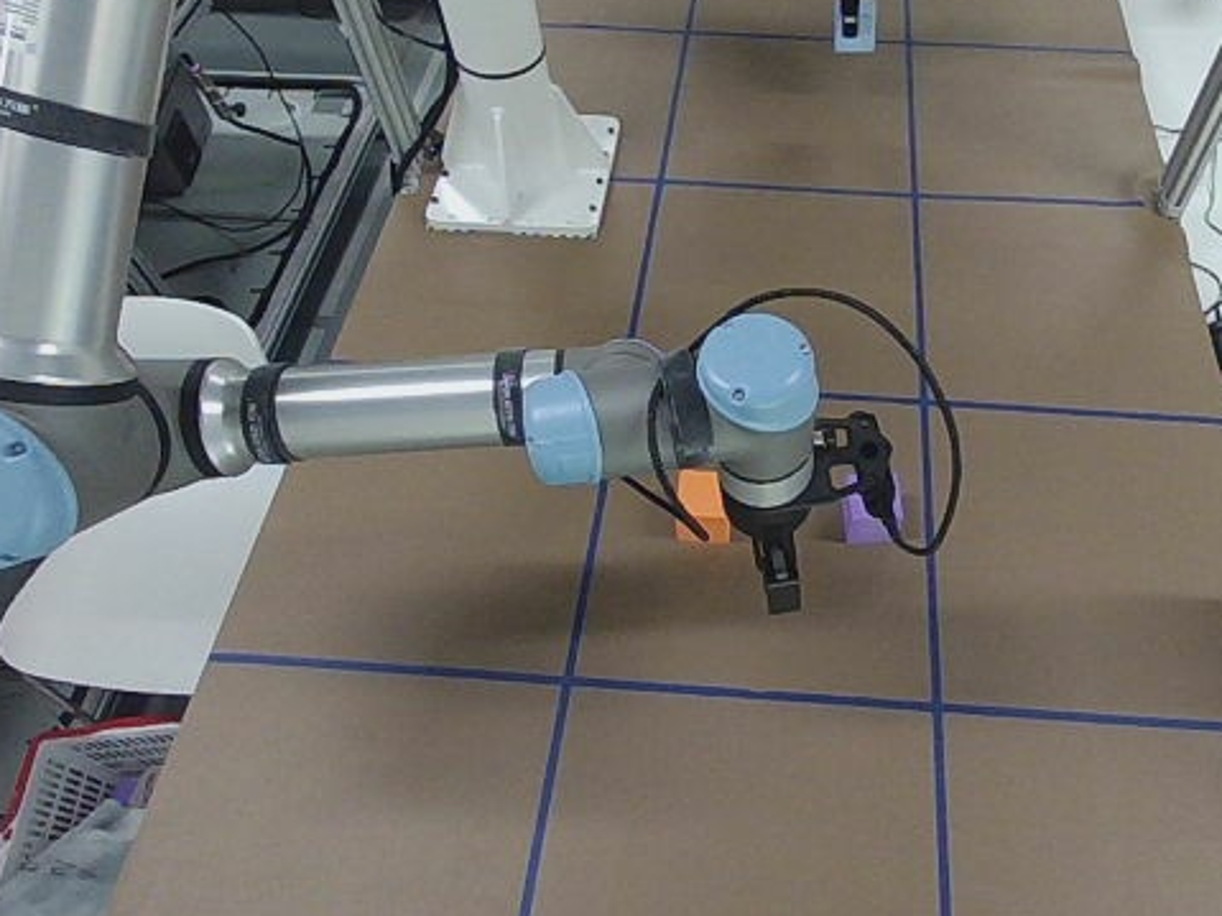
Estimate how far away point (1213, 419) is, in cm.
121.6
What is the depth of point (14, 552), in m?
0.575
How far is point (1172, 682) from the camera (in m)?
1.018
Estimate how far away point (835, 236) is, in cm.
140.5
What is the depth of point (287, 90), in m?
2.759
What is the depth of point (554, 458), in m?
0.610
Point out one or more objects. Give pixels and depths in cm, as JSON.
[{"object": "purple foam block", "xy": [866, 531], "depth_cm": 110.0}, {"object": "white laundry basket", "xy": [65, 774], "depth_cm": 161.9}, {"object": "white chair", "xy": [141, 600], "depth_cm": 148.2}]
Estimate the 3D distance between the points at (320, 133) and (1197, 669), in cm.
254.4
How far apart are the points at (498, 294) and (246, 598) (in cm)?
51.2
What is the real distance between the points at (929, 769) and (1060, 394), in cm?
52.9
